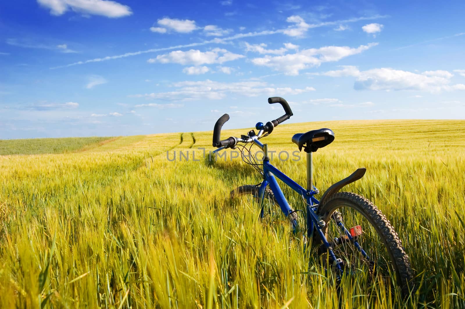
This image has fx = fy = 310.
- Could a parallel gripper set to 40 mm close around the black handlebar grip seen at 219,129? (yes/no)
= yes
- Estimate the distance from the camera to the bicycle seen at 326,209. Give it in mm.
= 1069
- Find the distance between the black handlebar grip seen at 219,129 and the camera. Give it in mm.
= 1254
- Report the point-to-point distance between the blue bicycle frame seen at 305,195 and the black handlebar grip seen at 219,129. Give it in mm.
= 423
